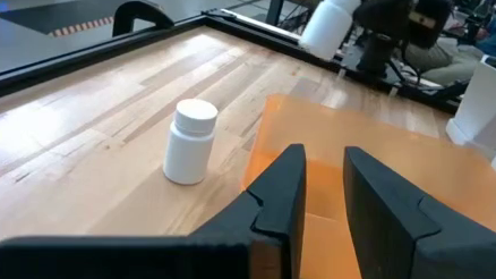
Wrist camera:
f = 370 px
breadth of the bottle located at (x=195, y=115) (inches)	1.4
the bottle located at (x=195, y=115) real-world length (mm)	79
